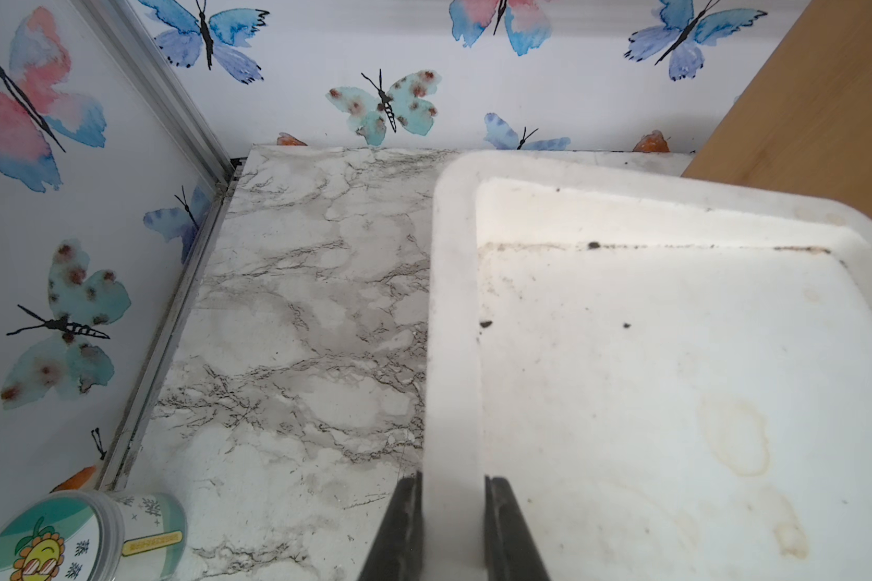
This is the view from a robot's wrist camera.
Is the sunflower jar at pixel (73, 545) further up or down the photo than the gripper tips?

down

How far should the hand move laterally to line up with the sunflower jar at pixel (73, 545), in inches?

left by 9.9 in

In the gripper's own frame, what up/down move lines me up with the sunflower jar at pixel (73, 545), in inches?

down by 6.2 in

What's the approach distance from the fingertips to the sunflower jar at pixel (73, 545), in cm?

approximately 7.5 cm

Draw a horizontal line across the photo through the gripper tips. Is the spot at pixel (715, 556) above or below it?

below

